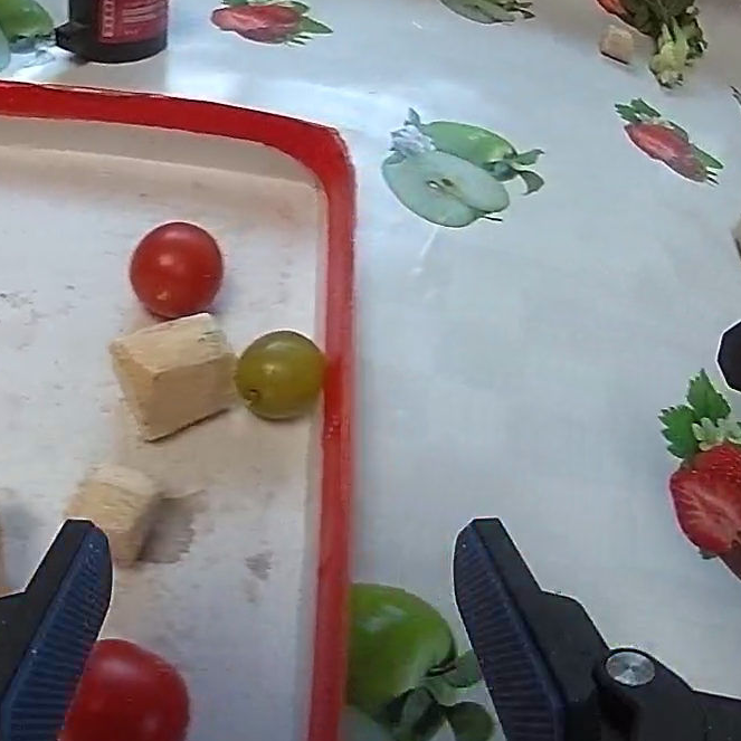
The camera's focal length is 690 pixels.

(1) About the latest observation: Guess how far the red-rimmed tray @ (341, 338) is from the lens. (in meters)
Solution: 0.207 m.
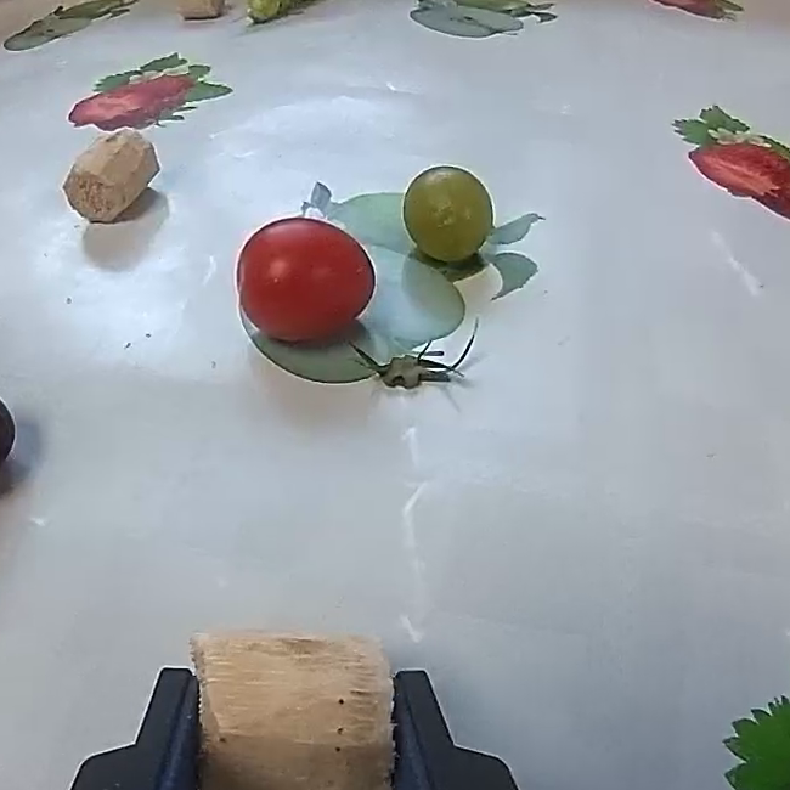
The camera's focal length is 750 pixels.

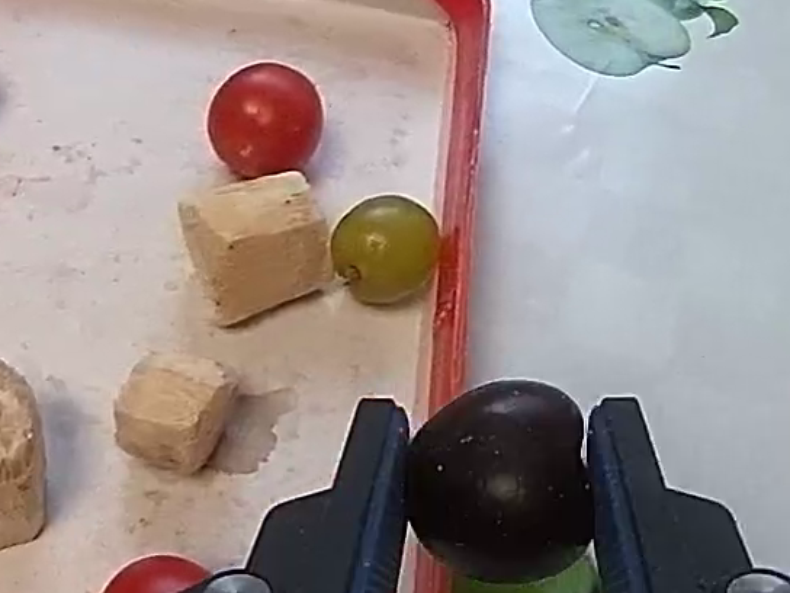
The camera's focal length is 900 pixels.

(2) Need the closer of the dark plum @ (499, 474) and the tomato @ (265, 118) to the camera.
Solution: The dark plum.
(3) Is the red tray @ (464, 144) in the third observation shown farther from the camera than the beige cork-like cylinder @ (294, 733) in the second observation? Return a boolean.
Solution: True
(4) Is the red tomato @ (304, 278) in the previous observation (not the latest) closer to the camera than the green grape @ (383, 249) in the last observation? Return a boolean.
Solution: True
